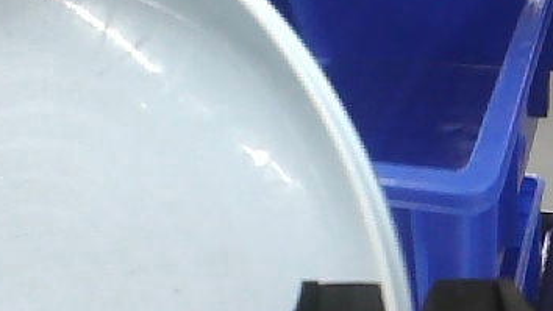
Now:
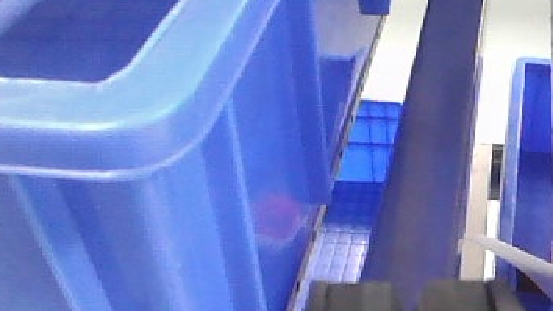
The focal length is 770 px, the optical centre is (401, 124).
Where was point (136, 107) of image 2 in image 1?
[474, 182]
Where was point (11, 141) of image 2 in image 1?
[422, 195]
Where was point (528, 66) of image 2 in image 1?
out of view
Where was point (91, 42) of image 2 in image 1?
hidden
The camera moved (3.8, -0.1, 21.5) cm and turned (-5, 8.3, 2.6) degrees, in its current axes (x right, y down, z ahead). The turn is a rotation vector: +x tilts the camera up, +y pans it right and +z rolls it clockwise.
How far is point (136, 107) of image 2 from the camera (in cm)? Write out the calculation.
Match in image 1: (474, 182)
Lens distortion: small
Without the rotation = (474, 182) rotated by (5, -8.3, -2.6) degrees = (363, 114)
Disparity in x = 363 − 136 = 227 px
Pixels from centre = 363 − 401 = -38 px
Depth = (focal length × move right − pixels from centre × move ahead) ÷ disparity = (770 × 3.8 − (-38) × 21.5) ÷ 227 = (2926 − (-817)) ÷ 227 = 3743 ÷ 227 = 16.5 cm
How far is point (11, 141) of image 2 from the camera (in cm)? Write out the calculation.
Match in image 1: (422, 195)
Lens distortion: small
Without the rotation = (422, 195) rotated by (5, -8.3, -2.6) degrees = (312, 129)
Disparity in x = 312 − 11 = 301 px
Pixels from centre = 312 − 401 = -89 px
Depth = (focal length × move right − pixels from centre × move ahead) ÷ disparity = (770 × 3.8 − (-89) × 21.5) ÷ 301 = (2926 − (-1913.5)) ÷ 301 = 4839.5 ÷ 301 = 16.1 cm
